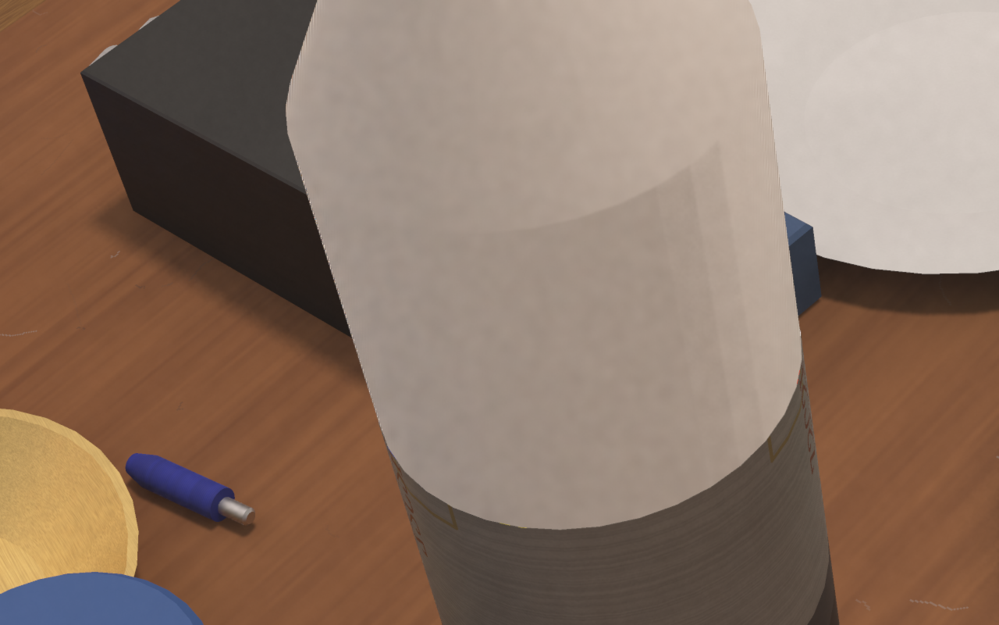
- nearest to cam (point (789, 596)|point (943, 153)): Point (789, 596)
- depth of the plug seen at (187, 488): 27.0 in
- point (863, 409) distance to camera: 26.5 in
